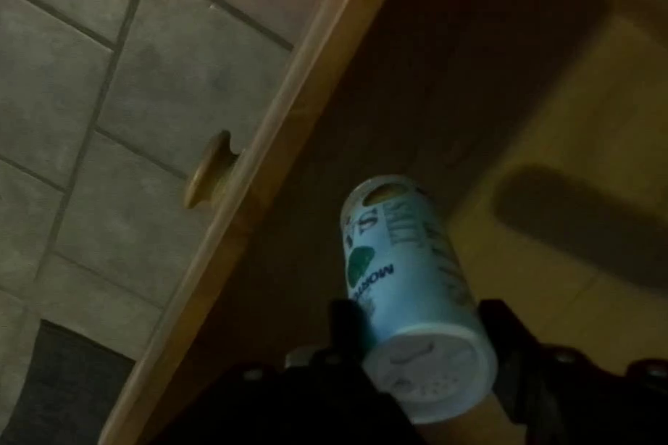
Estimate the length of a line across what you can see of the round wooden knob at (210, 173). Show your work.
True size ≈ 3.9 cm
Edge pixels: (199, 203), (228, 131)
Size in the image = √((228 − 199)² + (203 − 131)²) = 78 px
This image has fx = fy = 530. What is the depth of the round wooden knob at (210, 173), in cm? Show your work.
Distance = focal length × true size ÷ size in the image = 530 × 3.9 ÷ 78 = 26.5 cm
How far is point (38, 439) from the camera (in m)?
1.461
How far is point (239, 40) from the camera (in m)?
0.896
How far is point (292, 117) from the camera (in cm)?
18.5
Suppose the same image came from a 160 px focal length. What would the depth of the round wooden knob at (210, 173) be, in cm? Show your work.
Distance = focal length × true size ÷ size in the image = 160 × 3.9 ÷ 78 = 8.0 cm
